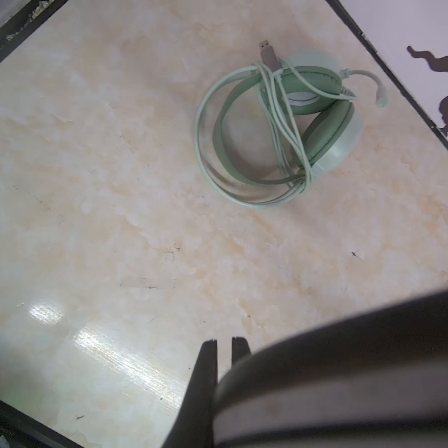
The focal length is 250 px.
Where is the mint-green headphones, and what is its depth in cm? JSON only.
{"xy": [296, 84], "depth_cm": 31.0}
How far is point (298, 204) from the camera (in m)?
0.397
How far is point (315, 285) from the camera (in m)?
0.400
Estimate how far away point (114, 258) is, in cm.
31.8
